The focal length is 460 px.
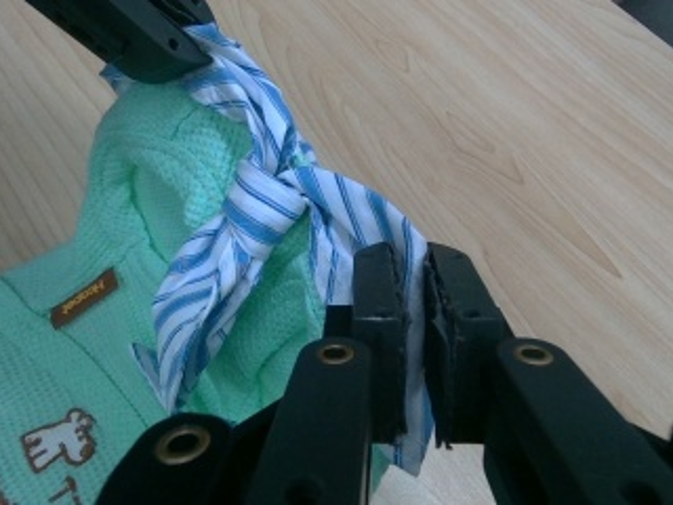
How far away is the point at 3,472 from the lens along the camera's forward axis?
0.175m

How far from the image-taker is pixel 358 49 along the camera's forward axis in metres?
0.284

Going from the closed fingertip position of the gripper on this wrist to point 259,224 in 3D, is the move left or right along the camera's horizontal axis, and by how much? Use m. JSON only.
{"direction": "left", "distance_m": 0.033}

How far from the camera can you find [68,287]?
20.4 cm

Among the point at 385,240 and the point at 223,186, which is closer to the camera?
the point at 385,240

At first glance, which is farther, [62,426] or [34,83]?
[34,83]

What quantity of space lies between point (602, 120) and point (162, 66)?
0.861 feet

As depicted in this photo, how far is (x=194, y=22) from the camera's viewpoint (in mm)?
130

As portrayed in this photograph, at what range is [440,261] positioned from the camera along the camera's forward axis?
0.290ft

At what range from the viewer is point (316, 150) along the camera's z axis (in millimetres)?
249

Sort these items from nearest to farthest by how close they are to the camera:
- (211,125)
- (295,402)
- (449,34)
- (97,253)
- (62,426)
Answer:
(295,402) < (211,125) < (62,426) < (97,253) < (449,34)

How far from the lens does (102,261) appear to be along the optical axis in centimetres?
20.4

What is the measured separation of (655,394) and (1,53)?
0.381 meters

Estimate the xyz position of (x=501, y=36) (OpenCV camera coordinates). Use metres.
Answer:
(0.112, -0.146, 0.300)

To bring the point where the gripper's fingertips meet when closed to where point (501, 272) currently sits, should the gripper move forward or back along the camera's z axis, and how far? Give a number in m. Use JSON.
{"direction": "forward", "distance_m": 0.114}

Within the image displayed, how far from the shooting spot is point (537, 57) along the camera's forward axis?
293 mm

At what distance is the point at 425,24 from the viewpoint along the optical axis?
29.9 centimetres

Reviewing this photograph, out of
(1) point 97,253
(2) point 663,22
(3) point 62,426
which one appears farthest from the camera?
(2) point 663,22

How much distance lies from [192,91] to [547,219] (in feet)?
0.643

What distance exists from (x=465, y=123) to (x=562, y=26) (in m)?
0.125

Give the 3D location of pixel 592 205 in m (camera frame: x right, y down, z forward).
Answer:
(0.144, -0.027, 0.246)

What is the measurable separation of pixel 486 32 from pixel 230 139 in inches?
9.84

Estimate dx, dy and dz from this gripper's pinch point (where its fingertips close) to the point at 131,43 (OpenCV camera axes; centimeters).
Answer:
(-6.9, -6.0, 0.9)

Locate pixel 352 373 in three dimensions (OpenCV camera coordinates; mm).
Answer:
(2, 17, 64)

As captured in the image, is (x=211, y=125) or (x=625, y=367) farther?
(x=625, y=367)

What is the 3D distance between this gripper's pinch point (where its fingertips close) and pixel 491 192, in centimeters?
15.5
